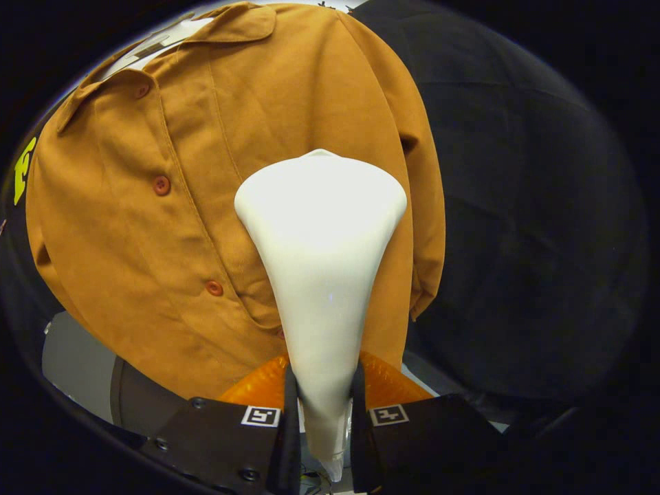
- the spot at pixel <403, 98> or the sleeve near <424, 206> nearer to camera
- the spot at pixel <403, 98>
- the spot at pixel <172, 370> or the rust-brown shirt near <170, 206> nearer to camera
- the rust-brown shirt near <170, 206>
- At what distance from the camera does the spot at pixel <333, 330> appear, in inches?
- 3.9 in
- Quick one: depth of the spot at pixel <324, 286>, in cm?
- 10.1 cm
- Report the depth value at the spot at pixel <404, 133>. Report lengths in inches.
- 6.1 in
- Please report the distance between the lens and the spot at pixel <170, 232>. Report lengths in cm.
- 13.4 cm
